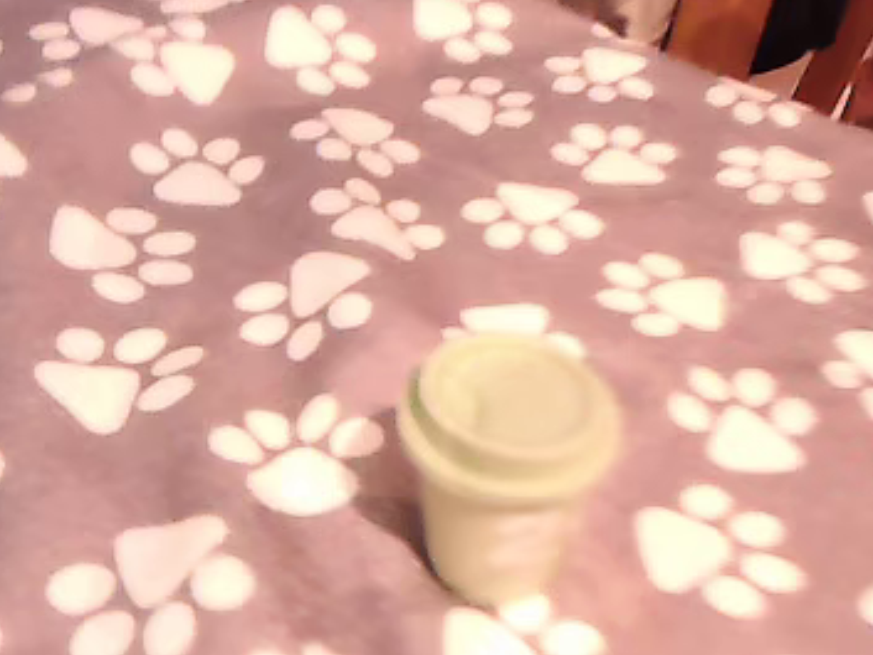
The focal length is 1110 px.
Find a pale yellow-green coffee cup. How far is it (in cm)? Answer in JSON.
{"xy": [505, 418], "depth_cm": 17.6}
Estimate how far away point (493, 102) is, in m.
0.33
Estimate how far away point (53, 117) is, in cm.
27.3
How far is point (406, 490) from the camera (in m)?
0.21
